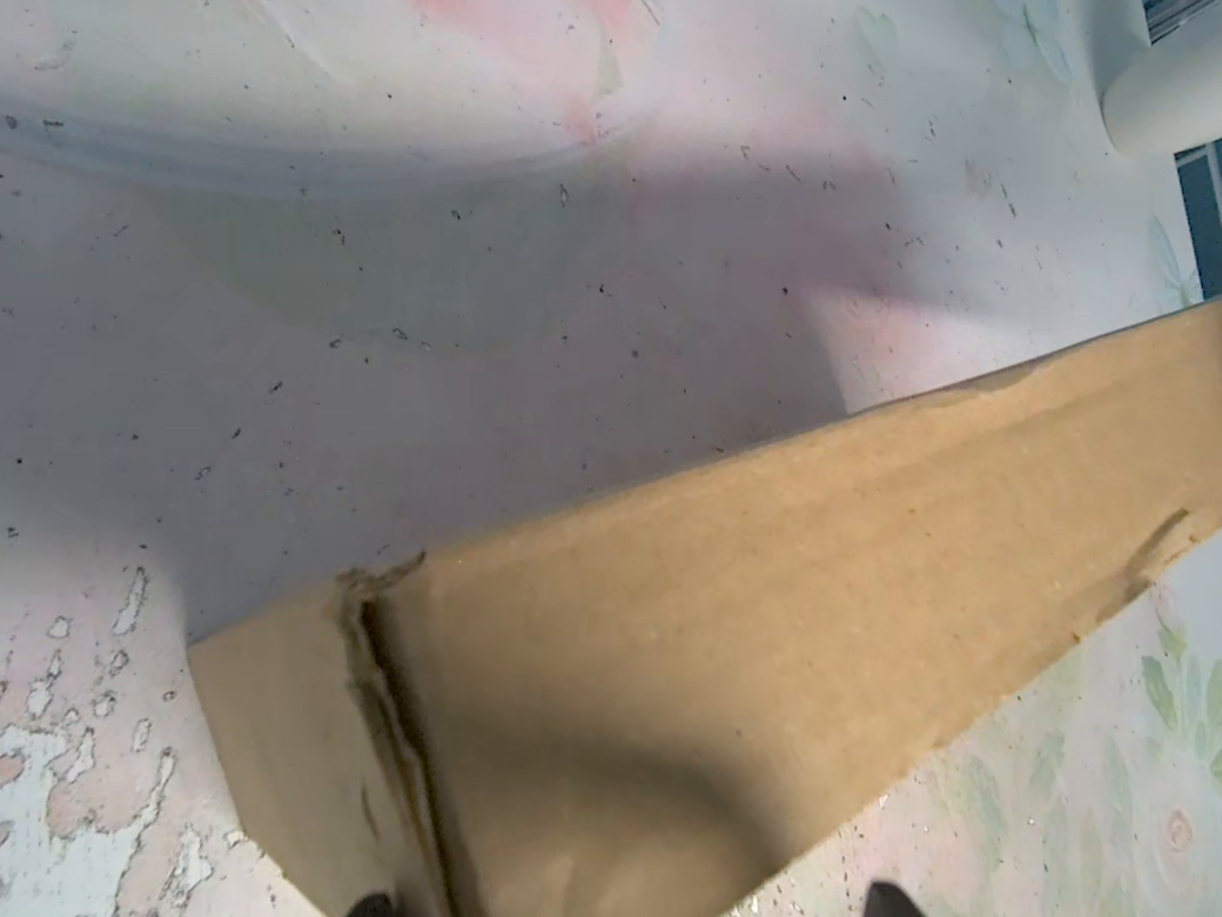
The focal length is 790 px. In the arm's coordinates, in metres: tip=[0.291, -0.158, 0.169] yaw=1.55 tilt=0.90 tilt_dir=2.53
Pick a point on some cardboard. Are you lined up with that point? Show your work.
Cardboard: at (549, 730)
Where the gripper would land, going straight down: (629, 898)
Error right in the image ≈ -0.011 m
Error up in the image ≈ 0.019 m
Image right, in the arm's axes = (cos(yaw), sin(yaw)) = (cos(1.55), sin(1.55)) = (0.021, 1.000)
Image up, in the arm's axes = (-sin(yaw), cos(yaw)) = (-1.000, 0.021)
Move = error right * image right + error up * image up = -0.011 * (0.021, 1.000) + 0.019 * (-1.000, 0.021) = (-0.019, -0.011) m
New position = tip + move = (0.291, -0.158) + (-0.019, -0.011) = (0.272, -0.169) m
Length of the move = sqrt((-0.019)^2 + (-0.011)^2) = 0.022 m
Lined up (within 0.02 m)? 0.022 >= 0.02, so no
